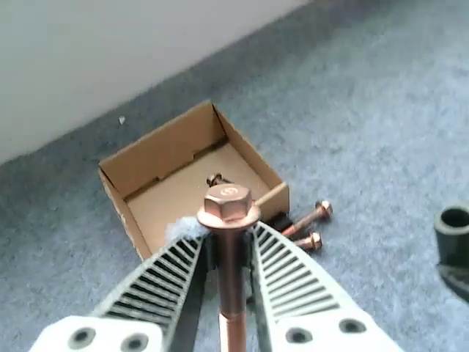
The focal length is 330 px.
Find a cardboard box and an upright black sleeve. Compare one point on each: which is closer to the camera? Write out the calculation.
Cardboard box: at (157, 149), depth: about 39.0 cm
Upright black sleeve: at (452, 234), depth: about 14.2 cm
Depths: 14.2 < 39.0
Closer to the camera: upright black sleeve
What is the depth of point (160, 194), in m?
0.397
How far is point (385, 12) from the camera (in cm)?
52.1
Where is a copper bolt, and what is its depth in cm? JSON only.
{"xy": [228, 220], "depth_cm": 11.1}
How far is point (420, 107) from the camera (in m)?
0.407
